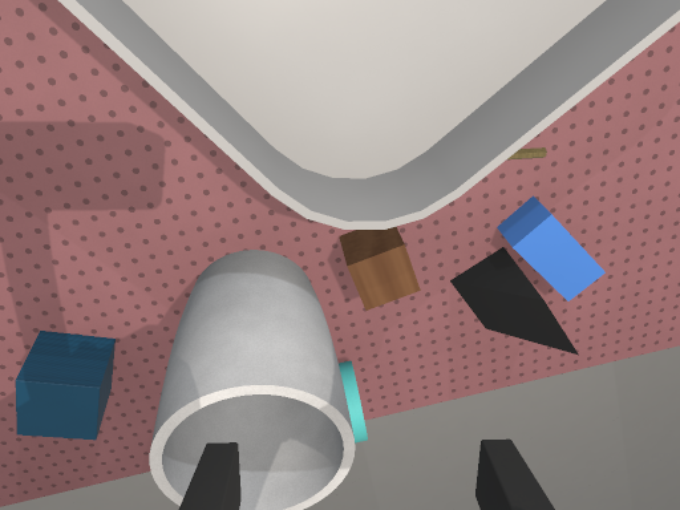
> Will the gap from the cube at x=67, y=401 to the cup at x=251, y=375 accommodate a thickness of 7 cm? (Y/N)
N.
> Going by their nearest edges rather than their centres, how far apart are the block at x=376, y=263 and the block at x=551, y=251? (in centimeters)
5
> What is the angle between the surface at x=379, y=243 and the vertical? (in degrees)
0
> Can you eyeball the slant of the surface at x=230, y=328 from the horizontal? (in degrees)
89
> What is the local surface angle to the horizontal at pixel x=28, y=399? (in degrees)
0
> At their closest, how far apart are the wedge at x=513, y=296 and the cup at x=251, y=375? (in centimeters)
8
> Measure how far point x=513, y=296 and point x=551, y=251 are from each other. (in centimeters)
3
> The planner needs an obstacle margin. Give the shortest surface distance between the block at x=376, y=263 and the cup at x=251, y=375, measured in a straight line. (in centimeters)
2
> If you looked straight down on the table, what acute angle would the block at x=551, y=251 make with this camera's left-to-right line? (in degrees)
44
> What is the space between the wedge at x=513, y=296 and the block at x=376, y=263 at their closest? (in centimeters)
3
